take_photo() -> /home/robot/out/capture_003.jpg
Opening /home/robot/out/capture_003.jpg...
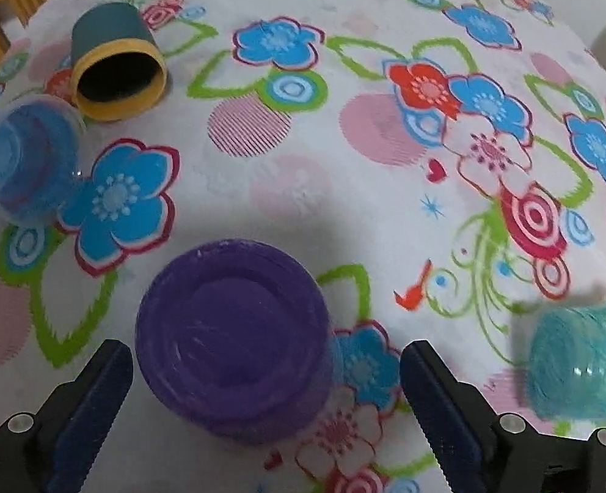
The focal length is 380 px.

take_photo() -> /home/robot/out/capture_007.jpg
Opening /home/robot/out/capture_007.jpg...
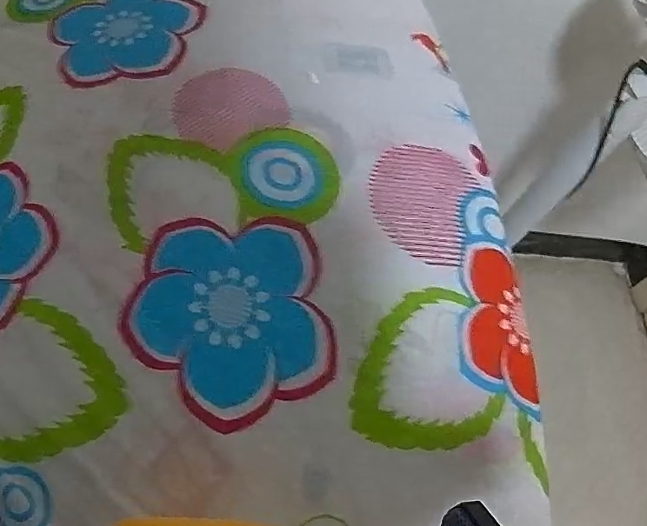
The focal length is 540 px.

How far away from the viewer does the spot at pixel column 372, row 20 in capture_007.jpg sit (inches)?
11.6 inches
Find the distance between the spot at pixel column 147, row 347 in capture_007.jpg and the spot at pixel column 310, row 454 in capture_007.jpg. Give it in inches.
2.8 inches
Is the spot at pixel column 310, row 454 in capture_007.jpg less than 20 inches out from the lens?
yes
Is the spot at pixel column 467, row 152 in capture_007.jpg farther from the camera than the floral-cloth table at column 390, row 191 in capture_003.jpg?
yes
